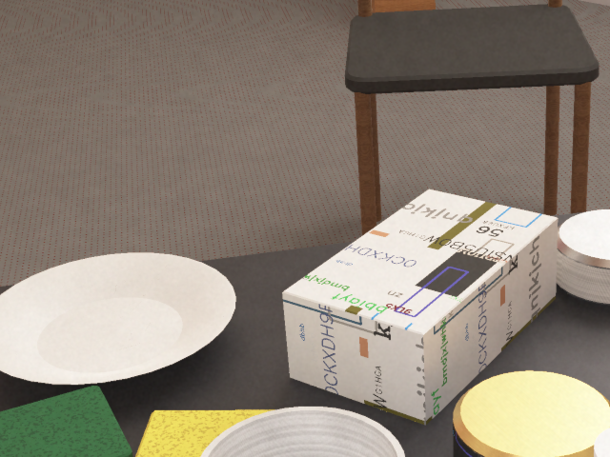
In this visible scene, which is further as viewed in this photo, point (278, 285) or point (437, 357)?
point (278, 285)

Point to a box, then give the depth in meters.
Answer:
[421, 303], 0.660 meters

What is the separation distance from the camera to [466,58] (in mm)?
2067

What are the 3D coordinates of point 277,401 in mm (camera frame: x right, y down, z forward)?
(-16, 102, 690)

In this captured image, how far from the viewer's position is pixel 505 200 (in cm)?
260.4

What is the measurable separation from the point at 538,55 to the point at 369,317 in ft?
4.903

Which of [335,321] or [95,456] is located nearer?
[95,456]

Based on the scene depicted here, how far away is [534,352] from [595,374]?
4.2 centimetres

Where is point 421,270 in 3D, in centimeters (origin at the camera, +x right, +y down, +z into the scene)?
(7.0, 2.5, 69.5)

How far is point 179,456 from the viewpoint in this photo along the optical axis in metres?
0.591

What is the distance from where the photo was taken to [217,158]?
2947 mm

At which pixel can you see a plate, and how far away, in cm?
(105,318), 78.6 cm

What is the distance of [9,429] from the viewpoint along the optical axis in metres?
0.636

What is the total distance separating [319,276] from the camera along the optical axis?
0.698 m

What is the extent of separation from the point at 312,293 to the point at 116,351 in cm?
14.7

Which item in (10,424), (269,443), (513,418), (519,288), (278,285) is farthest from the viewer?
(278,285)

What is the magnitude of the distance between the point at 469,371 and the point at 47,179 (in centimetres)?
234.2

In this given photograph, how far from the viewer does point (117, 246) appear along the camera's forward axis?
253.4 centimetres

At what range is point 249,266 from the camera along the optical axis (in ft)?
2.784
